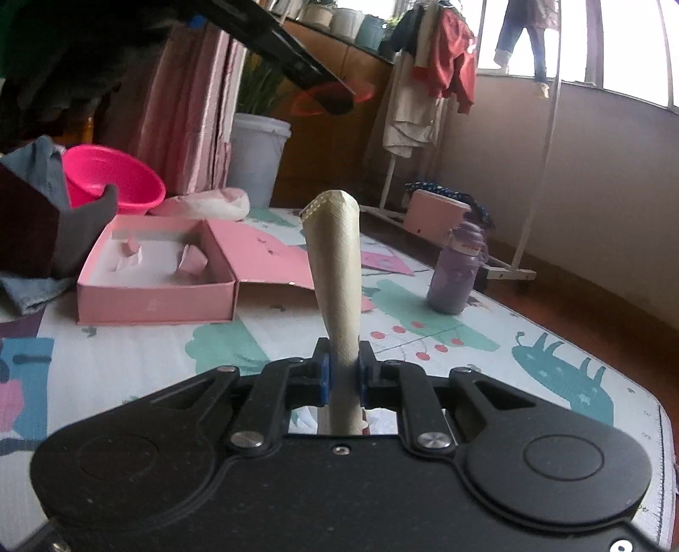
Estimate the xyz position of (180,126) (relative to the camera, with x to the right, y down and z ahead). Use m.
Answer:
(-0.481, -0.443, 0.791)

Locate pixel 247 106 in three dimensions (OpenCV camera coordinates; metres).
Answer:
(-0.397, -0.720, 1.182)

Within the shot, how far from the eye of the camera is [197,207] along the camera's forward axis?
0.822m

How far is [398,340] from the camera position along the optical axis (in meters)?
0.484

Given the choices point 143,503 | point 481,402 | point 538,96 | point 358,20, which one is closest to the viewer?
point 143,503

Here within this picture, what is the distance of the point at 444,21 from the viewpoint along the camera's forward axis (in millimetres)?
1042

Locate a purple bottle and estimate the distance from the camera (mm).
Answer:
(456, 272), 611 mm

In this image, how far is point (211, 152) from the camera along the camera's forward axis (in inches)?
33.77

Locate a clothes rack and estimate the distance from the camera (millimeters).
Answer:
(429, 81), 1151 millimeters

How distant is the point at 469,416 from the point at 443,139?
70.46 inches

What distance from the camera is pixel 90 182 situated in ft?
2.159

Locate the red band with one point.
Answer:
(361, 91)

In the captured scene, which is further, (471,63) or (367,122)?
(367,122)

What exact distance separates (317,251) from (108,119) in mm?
1233

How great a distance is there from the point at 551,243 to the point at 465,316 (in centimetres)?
96.3

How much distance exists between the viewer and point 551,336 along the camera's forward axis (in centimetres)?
56.4

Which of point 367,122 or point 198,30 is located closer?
point 198,30

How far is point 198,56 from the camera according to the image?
71.6cm

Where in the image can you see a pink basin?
(115, 178)

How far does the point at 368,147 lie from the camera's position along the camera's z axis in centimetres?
174.3

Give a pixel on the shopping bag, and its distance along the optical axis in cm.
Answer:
[335,272], 11.3 cm

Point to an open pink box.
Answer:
(157,272)

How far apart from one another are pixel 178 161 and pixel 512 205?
141.1 centimetres
